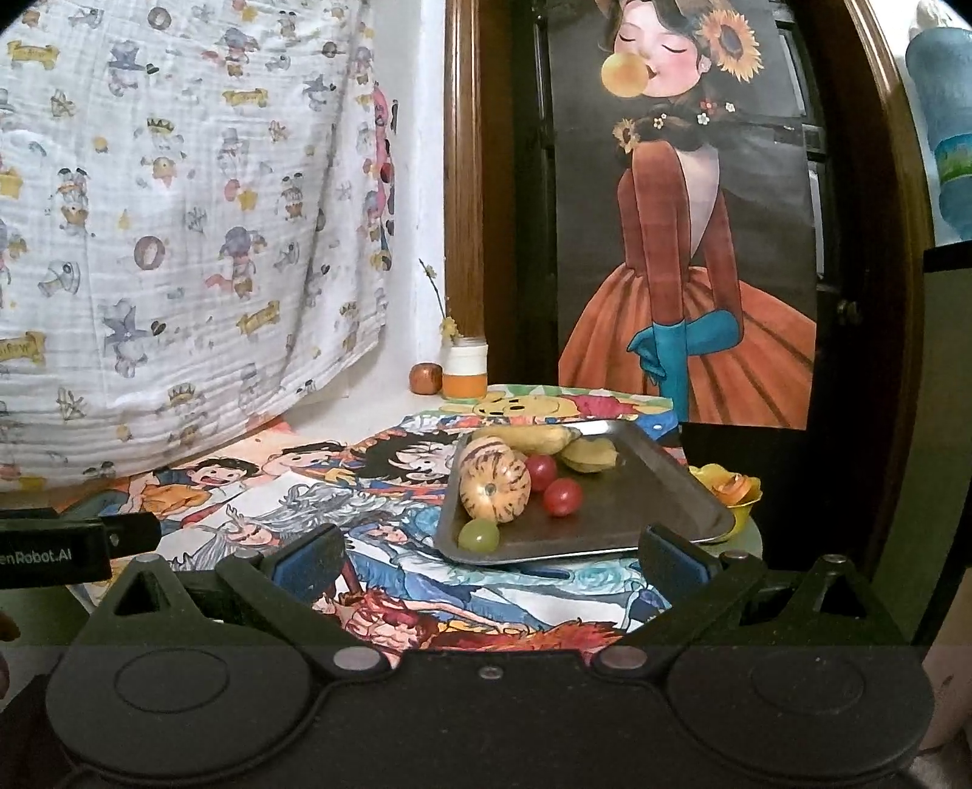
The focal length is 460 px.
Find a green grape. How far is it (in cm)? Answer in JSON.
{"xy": [480, 535], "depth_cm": 27.7}
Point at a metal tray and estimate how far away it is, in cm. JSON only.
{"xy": [649, 488], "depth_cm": 36.1}
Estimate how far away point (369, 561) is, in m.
0.26
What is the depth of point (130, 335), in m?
0.32
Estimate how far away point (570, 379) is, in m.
1.01
